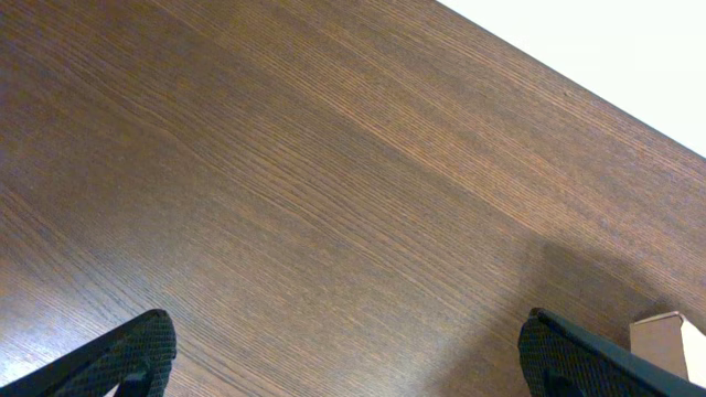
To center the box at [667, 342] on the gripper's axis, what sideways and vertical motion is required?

27.5 cm right; 17.7 cm down.

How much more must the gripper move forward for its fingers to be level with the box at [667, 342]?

About 15.4 cm.

